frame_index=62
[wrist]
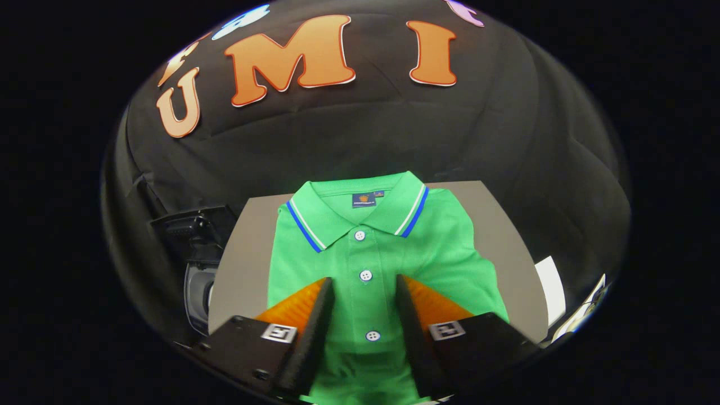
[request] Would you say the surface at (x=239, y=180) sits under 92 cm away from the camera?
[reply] Yes
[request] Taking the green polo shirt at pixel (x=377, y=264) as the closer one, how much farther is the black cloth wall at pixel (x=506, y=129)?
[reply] About 36.4 cm
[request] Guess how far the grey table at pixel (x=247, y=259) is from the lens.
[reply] About 18.6 cm
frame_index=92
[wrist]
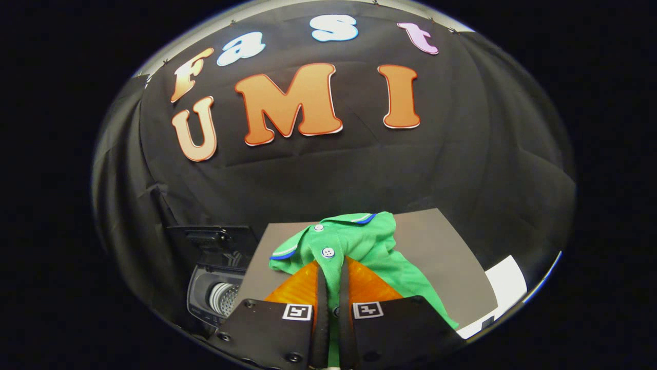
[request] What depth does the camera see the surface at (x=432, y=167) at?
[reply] About 64.9 cm
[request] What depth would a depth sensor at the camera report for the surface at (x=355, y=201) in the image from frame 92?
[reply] About 73.9 cm
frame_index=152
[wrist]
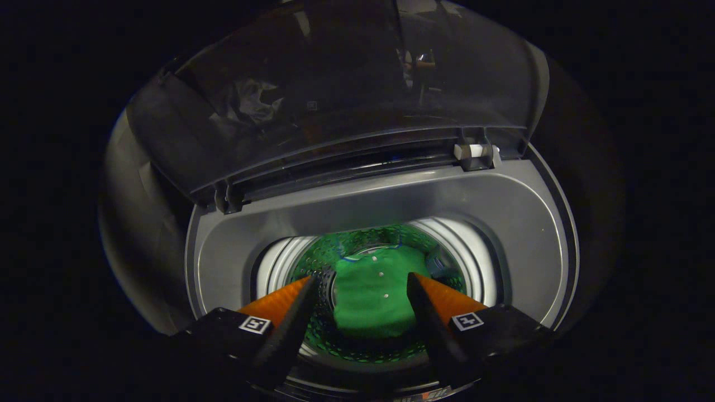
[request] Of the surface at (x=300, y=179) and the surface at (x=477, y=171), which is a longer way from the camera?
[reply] The surface at (x=300, y=179)
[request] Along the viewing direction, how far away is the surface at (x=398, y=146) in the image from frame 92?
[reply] About 60.3 cm
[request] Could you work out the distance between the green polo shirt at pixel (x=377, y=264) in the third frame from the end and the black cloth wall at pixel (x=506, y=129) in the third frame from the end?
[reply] About 80.2 cm
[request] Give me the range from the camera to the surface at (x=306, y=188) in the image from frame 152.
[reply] About 13.7 cm
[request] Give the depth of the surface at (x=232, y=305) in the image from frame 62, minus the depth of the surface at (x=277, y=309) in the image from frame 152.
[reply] 5.0 cm
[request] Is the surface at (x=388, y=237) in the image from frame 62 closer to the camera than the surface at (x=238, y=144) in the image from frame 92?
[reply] Yes
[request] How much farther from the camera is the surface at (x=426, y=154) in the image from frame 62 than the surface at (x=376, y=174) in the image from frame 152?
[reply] 48.7 cm
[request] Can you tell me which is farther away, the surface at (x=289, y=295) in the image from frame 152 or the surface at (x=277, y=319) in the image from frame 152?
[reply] The surface at (x=289, y=295) in the image from frame 152
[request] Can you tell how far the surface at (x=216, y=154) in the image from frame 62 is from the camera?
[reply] About 48.4 cm
